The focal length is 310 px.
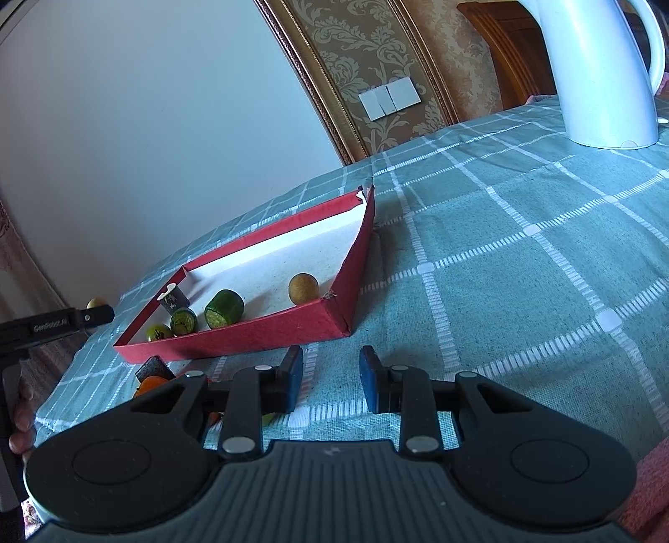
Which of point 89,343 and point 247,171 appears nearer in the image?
point 89,343

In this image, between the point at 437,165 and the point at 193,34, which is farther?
the point at 193,34

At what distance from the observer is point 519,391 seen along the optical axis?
117 mm

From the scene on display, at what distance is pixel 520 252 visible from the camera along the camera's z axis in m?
0.19

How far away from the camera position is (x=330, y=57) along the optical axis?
0.72 meters

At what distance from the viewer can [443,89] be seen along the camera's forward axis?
31.27 inches

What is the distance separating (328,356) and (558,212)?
214 mm

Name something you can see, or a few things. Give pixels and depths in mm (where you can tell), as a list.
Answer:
- green checked cloth [523,259]: 183 mm
- white kettle [602,71]
- box [351,267]: 230 mm

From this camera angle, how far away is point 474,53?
79.1cm

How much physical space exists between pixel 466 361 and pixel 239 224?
0.62 metres

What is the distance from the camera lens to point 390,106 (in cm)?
80.1

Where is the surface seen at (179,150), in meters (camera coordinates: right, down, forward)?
(-0.476, -0.403, 0.841)

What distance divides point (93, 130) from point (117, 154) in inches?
5.94

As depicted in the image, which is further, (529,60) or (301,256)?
(529,60)

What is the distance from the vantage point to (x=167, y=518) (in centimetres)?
3.4

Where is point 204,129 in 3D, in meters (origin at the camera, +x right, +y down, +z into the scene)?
(-0.388, -0.457, 0.822)

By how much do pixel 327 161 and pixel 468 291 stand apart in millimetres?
810

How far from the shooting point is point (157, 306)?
0.40 metres
